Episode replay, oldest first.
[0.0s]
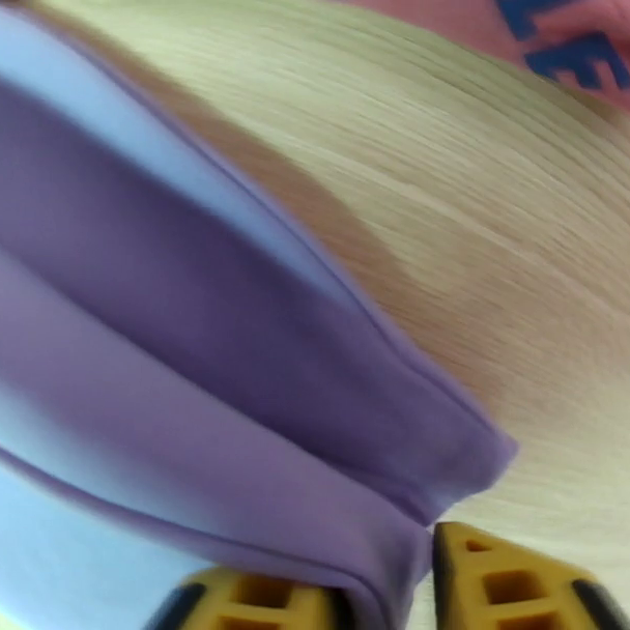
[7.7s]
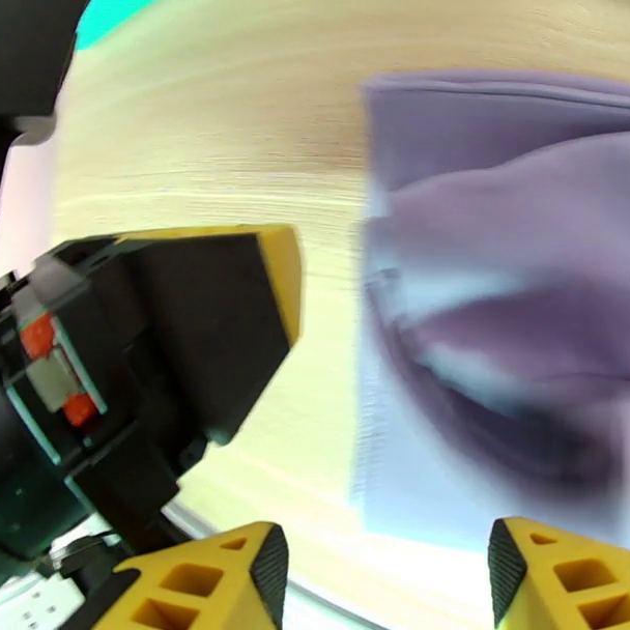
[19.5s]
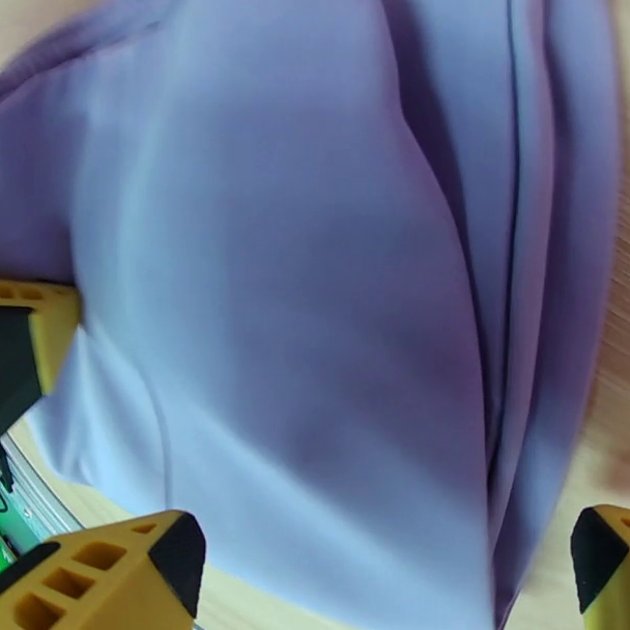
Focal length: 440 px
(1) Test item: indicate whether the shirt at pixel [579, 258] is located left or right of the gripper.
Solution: The answer is right.
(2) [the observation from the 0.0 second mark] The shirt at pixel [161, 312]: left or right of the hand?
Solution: Should be left.
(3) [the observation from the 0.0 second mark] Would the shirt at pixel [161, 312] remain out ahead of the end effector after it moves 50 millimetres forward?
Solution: No.
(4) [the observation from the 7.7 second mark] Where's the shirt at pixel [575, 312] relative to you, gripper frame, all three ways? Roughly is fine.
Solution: Should be 74 millimetres right, 16 millimetres up and 87 millimetres forward.
